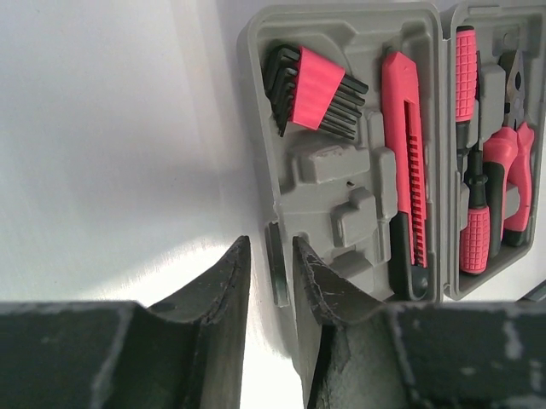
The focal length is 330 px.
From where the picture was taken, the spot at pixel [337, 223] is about 0.18 m away.
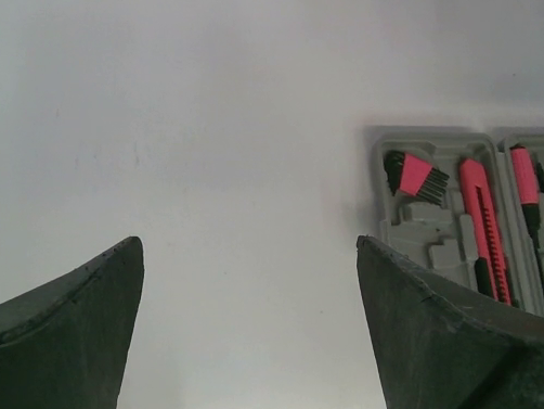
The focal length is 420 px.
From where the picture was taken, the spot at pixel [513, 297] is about 0.37 m away.
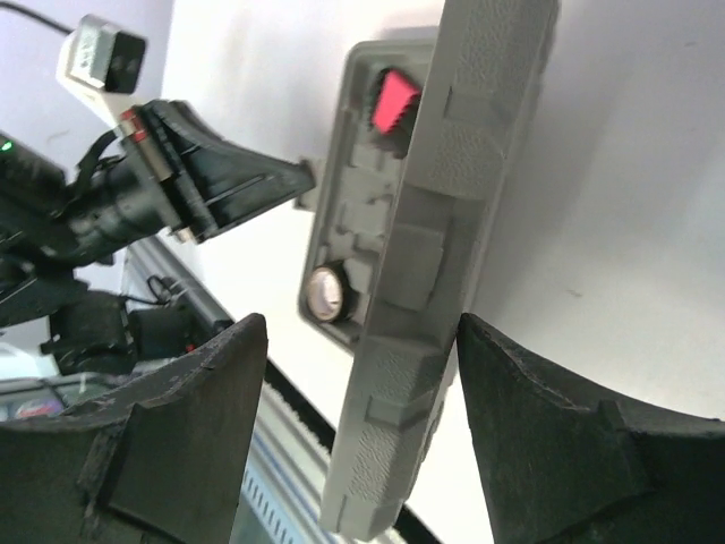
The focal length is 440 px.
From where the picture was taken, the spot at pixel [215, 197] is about 0.31 m away.
